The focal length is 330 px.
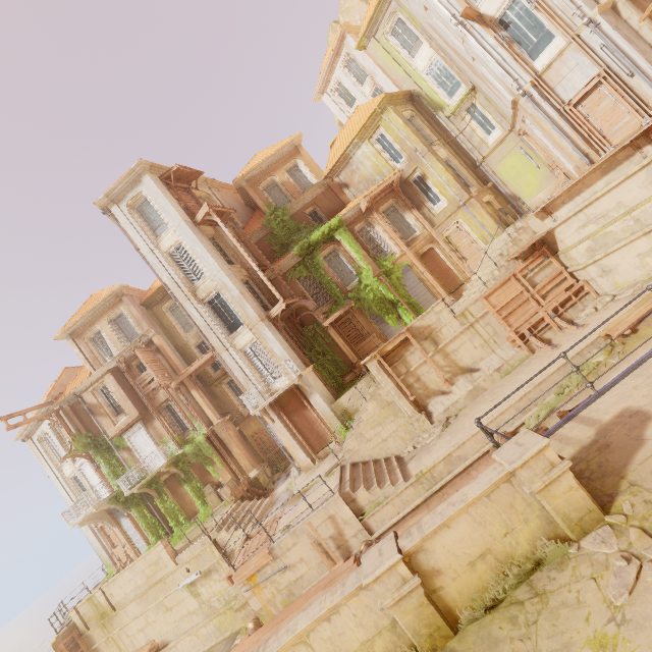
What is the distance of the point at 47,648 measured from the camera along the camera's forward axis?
78312mm

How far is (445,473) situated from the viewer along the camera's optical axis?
12.6m

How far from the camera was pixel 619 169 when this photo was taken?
1259 cm

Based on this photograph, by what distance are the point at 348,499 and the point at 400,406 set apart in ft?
16.0

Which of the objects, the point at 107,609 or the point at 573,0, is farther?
the point at 107,609

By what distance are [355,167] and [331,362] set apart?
46.1 ft

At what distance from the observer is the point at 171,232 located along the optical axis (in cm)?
2008

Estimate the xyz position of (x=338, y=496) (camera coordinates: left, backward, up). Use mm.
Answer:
(-497, -12719, -6657)

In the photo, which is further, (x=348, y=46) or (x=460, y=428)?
(x=348, y=46)

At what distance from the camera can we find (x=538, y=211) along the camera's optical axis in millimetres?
14297

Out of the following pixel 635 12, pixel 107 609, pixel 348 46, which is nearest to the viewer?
pixel 635 12

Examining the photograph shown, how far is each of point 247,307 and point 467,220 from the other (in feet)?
48.4

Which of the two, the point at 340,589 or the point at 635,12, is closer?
the point at 340,589

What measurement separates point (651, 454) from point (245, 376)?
1732 cm

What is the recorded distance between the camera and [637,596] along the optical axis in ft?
10.4

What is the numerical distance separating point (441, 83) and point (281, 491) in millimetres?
28084

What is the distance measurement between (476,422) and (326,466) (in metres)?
12.1

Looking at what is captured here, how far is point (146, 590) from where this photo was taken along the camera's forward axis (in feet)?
57.4

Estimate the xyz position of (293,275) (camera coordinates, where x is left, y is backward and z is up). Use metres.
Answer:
(2.13, -21.62, 3.35)

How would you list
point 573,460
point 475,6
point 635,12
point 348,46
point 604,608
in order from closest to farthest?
1. point 604,608
2. point 573,460
3. point 635,12
4. point 475,6
5. point 348,46

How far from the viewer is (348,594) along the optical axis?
4.26 meters

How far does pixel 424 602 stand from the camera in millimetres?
4117

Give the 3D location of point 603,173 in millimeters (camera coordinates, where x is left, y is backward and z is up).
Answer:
(-11017, -12938, 6044)
